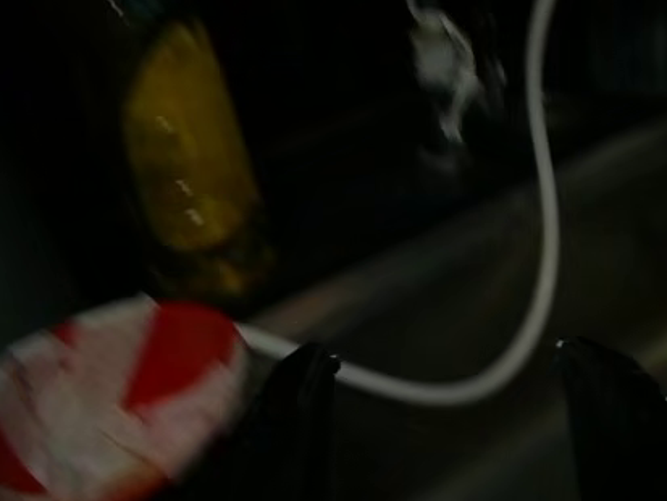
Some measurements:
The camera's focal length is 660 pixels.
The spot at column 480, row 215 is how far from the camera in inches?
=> 19
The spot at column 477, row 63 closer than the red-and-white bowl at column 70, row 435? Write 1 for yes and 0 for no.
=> 0
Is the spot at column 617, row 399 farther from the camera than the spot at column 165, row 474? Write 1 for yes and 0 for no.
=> 0
